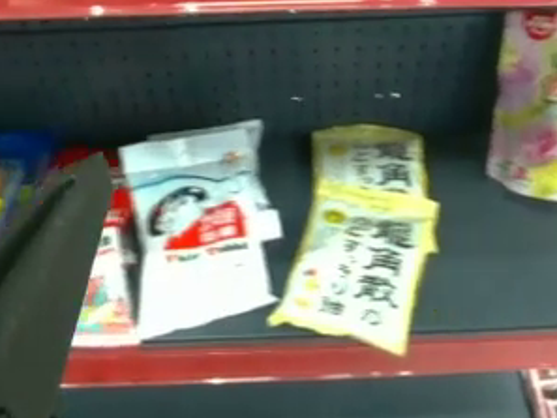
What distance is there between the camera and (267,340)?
23.76 inches

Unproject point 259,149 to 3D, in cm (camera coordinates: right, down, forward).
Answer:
(-2.3, -7.4, 77.3)

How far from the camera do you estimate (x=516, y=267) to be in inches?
25.76

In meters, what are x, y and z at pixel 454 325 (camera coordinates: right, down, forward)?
(0.175, 0.116, 0.613)

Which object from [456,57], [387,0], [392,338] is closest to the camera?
[387,0]

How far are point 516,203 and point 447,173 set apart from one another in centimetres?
8.6

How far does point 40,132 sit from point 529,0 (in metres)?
0.633

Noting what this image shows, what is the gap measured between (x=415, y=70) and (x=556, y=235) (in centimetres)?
24.5

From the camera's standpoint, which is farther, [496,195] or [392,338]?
[496,195]

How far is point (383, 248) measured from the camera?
2.108 ft

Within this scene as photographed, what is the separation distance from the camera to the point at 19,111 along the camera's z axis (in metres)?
0.760

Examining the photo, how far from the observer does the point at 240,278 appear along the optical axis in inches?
24.68

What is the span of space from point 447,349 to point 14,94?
1.875ft

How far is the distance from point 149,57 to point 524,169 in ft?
1.465

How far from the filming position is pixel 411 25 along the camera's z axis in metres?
0.676

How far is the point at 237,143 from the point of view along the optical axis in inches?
27.68

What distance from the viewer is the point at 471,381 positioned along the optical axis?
0.983 metres

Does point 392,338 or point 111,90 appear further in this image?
point 111,90

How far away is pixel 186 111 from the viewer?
0.762 m

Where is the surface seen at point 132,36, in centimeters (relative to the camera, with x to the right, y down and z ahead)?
(-16.2, -19.1, 68.8)

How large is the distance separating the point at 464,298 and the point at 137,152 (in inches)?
15.08

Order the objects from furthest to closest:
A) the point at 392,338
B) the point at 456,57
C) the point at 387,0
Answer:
the point at 456,57, the point at 392,338, the point at 387,0
